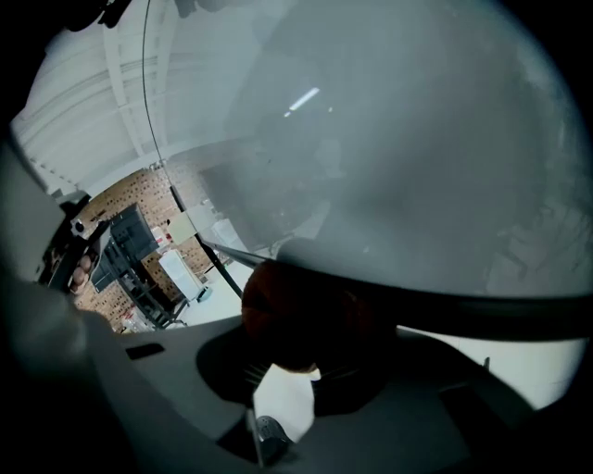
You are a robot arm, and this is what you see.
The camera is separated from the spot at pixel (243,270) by 87.5 inches.
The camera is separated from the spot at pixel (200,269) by 92.9 inches.
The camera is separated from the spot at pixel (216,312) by 57.8 inches.
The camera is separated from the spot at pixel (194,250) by 91.2 inches.
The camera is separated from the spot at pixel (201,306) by 65.1 inches.
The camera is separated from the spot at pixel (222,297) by 67.6 inches.
